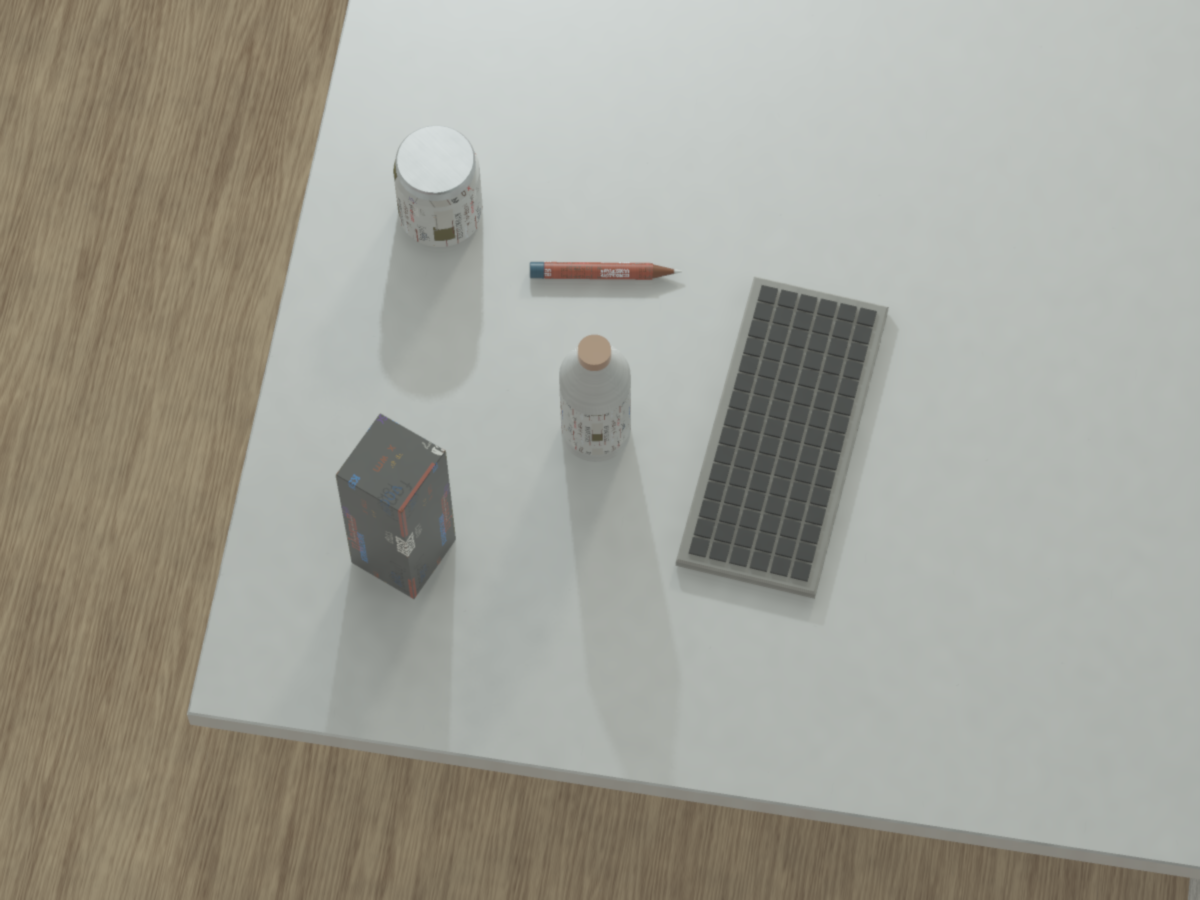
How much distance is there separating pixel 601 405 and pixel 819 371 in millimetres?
242

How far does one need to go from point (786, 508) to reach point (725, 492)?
5.8cm

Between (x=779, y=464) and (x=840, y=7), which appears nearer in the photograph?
(x=779, y=464)

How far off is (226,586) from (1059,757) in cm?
76.5

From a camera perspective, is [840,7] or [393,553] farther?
[840,7]

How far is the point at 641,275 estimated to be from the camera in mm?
3320

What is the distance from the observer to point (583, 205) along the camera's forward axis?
3.366m

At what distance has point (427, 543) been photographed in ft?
10.306

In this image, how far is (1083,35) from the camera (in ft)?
11.289

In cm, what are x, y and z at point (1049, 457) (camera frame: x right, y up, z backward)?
(41.4, -0.7, -325.2)

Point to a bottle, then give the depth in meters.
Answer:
[595, 400], 3.143 meters

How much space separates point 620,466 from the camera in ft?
10.667

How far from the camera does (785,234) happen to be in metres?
3.351

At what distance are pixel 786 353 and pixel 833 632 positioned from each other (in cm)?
27.5

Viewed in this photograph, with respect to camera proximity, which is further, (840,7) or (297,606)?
(840,7)

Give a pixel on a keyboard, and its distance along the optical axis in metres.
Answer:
[783, 437], 3.247 metres

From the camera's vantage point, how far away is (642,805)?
4.003 meters

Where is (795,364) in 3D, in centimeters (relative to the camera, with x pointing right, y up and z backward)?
(18.2, 7.9, -327.5)

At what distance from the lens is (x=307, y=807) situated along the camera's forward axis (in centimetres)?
400.5
